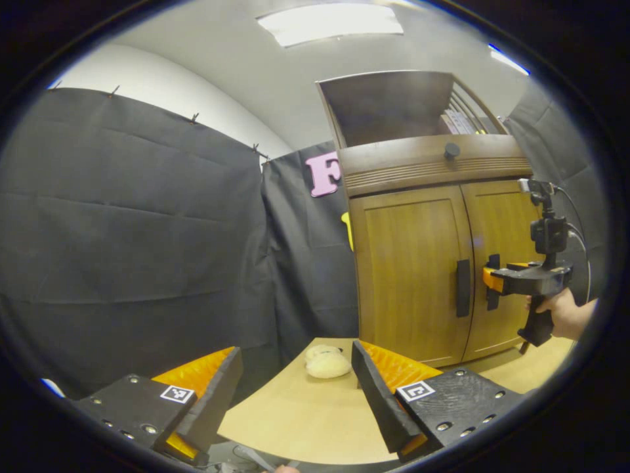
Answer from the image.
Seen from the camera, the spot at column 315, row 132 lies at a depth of 246.4 centimeters.
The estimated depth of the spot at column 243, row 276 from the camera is 122.5 centimeters.
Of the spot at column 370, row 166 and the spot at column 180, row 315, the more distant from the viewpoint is the spot at column 180, row 315.
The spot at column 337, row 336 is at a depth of 123.7 centimeters.
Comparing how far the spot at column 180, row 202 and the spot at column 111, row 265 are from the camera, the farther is the spot at column 180, row 202.
